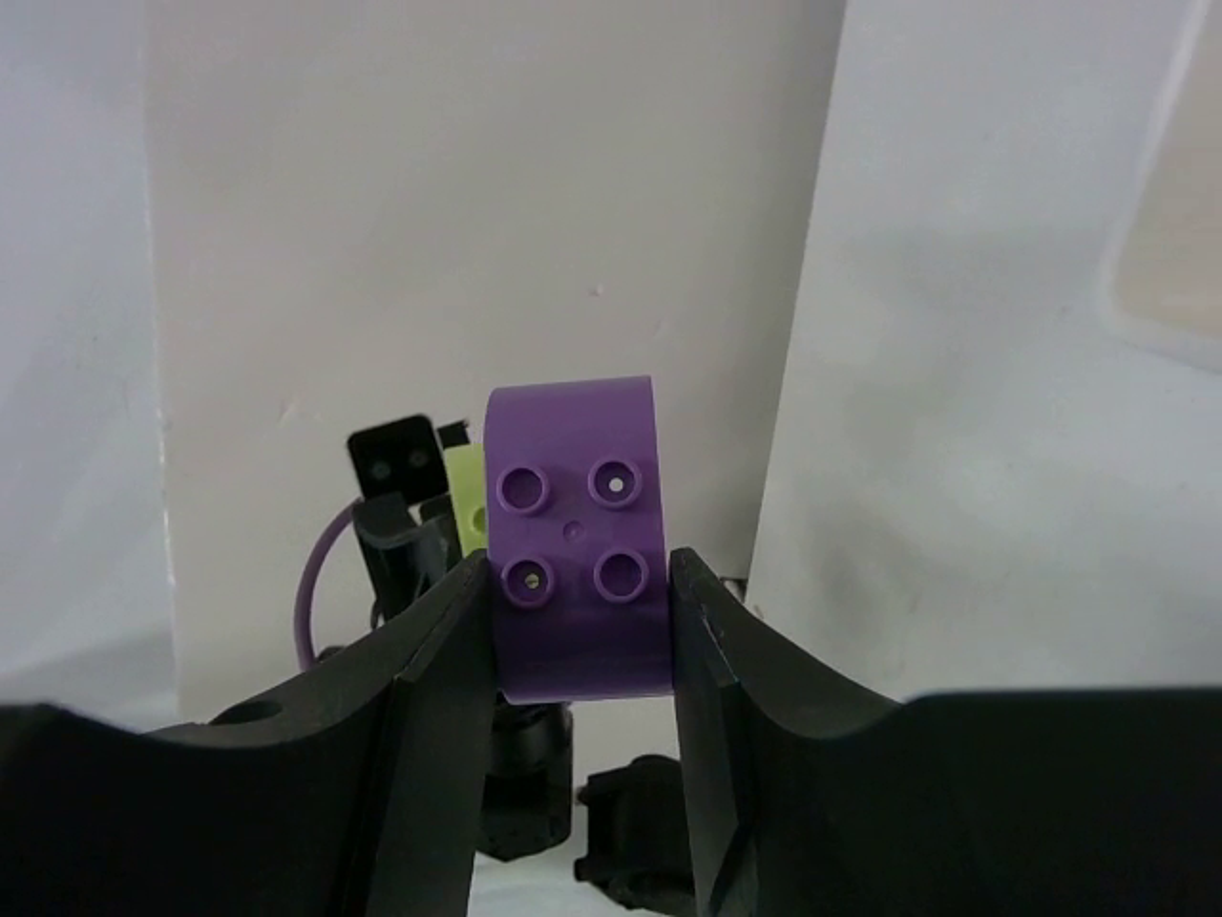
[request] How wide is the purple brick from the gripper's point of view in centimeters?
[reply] Maybe 3.0 cm.
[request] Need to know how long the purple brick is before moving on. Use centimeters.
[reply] Roughly 5.6 cm at its longest.
